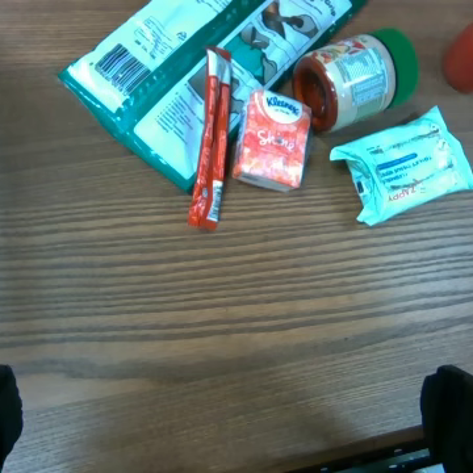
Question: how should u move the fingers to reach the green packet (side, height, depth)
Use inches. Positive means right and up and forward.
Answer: [-2.9, +1.4, +11.6]

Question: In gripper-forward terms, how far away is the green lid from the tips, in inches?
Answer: 12.1

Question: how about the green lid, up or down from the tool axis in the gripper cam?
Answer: up

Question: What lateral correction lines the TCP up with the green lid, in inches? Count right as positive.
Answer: +5.2

